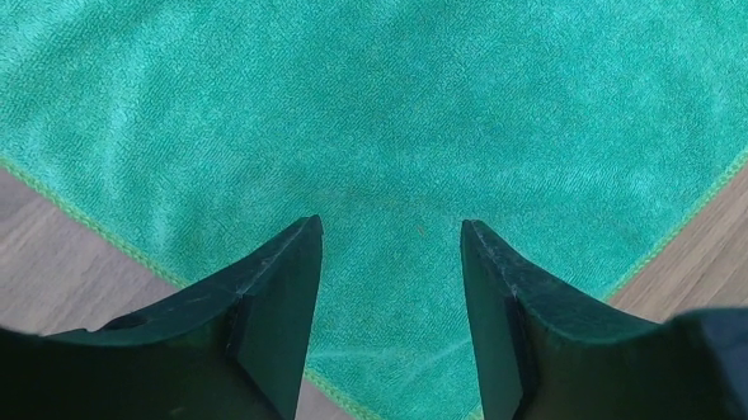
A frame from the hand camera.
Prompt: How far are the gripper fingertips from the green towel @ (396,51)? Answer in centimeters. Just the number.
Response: 7.7

